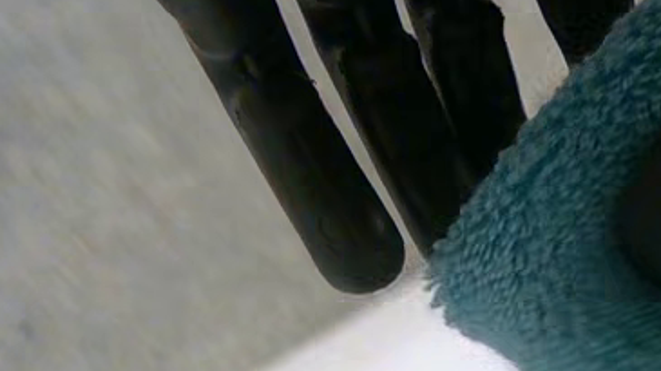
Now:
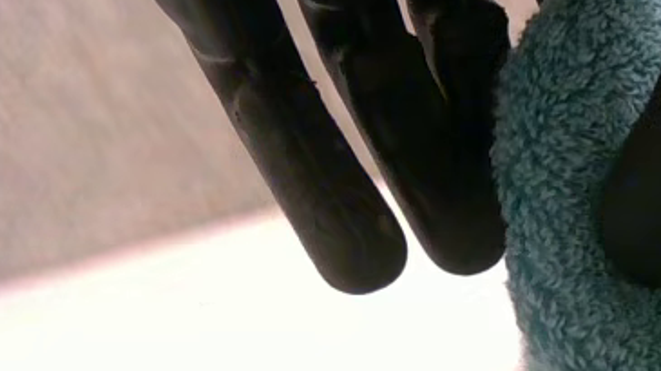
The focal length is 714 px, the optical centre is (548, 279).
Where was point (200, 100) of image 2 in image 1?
[265, 212]
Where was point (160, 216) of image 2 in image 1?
[253, 345]
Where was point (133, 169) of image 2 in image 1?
[214, 302]
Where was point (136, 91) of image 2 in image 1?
[199, 220]
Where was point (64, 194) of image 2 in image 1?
[152, 348]
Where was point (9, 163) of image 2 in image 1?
[91, 329]
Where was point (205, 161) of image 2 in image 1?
[285, 275]
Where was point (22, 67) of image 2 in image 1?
[83, 226]
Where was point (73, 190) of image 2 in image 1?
[160, 341]
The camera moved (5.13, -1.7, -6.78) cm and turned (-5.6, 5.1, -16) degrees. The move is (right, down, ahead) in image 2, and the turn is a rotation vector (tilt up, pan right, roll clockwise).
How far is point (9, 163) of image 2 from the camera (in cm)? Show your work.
Same point in image 1: (91, 329)
Lens distortion: too large to triangulate
Depth by eye ≈ 49.5 cm
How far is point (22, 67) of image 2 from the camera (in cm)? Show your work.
Same point in image 1: (83, 226)
Lens distortion: too large to triangulate
Depth by eye ≈ 48.5 cm
